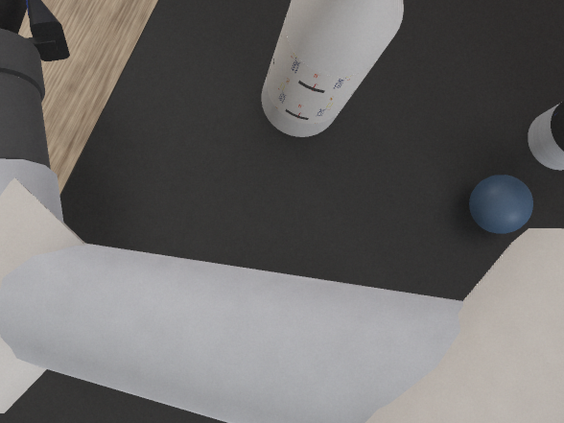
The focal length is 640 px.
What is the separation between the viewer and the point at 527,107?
0.65 m

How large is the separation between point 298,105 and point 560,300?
1.145 ft

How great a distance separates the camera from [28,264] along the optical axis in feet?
1.05

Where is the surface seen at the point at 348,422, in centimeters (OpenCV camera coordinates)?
(2.4, 7.8, 23.8)

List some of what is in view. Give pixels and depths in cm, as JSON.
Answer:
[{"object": "ball", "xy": [501, 203], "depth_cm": 57.6}]

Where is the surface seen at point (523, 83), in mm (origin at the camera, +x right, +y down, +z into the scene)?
(240, -127, 658)

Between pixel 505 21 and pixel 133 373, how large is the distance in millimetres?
552

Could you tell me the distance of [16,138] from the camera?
371 millimetres

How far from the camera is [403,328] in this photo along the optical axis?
9.42 inches

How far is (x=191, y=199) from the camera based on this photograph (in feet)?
1.93

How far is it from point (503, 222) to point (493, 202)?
0.02m

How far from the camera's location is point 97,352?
0.29 metres

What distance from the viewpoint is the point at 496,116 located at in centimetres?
64.8

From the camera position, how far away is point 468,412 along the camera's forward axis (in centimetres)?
20.6
